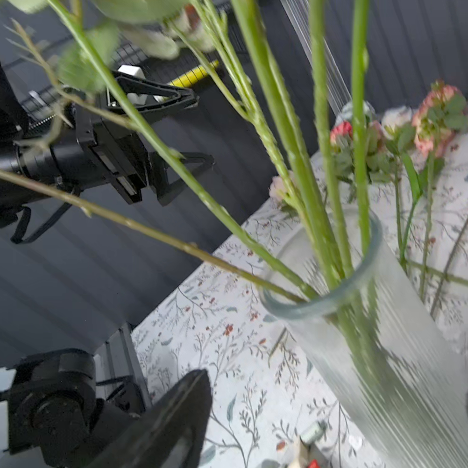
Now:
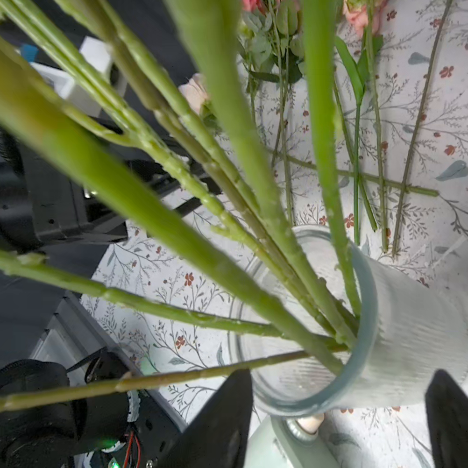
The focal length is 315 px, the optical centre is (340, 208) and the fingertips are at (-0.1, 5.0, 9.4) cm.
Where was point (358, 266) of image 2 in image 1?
[373, 227]
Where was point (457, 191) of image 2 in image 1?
out of view
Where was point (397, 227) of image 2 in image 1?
[432, 311]
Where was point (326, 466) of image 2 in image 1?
out of view
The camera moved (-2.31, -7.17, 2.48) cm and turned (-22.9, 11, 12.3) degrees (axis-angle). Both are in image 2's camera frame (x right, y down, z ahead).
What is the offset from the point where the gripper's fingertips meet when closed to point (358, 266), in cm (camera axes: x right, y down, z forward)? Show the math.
Match in image 1: (373, 227)
Lens distortion: small
Corrected for the turn = (373, 227) rotated by (22.9, -11, -12.3) degrees = (301, 96)
Parallax in y = 96 − 266 = -170 px
Pixels from centre = 96 − 208 = -112 px
Depth = (focal length × move down − pixels from centre × move ahead) ÷ parallax = (315 × (-7.17) − (-112) × 2.48) ÷ (-170) = (-2258.55 − (-277.76)) ÷ (-170) = -1980.79 ÷ (-170) = 11.7 cm
Right of the camera = (x − centre x) × depth ÷ focal length = (358 − 340) × 11.7 ÷ 315 = 0.7 cm
Down from the camera = (y − centre y) × depth ÷ focal length = (266 − 208) × 11.7 ÷ 315 = 2.2 cm
From the fingertips = (right, down, depth) − fingertips = (0.7, 2.2, 11.7) − (-0.1, 5.0, 9.4) = (0.8, -2.8, 2.3) cm
Between the fingers? no
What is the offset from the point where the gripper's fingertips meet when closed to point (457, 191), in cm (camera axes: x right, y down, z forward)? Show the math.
Match in image 1: out of view, so can't triangulate
Estimated depth ≈ 31.4 cm
Right of the camera = (x − centre x) × depth ÷ focal length = (457 − 340) × 31.4 ÷ 315 = 11.7 cm
Down from the camera = (y − centre y) × depth ÷ focal length = (191 − 208) × 31.4 ÷ 315 = -1.7 cm
From the fingertips = (right, down, depth) − fingertips = (11.7, -1.7, 31.4) − (-0.1, 5.0, 9.4) = (11.8, -6.7, 22.0) cm
Between the fingers? no
